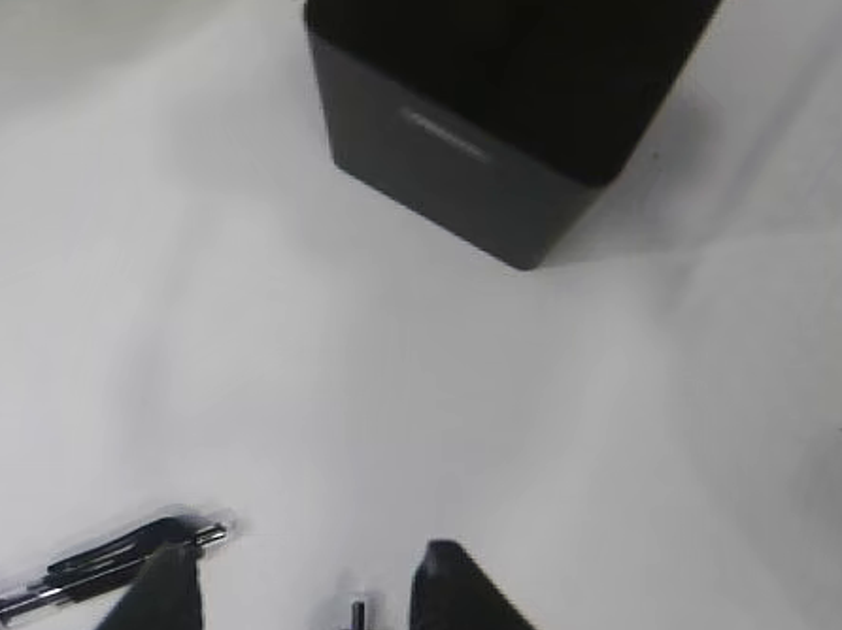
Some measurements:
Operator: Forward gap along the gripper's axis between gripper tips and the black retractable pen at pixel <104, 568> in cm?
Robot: 14.0
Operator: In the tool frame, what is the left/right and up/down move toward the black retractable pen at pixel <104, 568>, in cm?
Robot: 5.8 to the left, 10.0 down
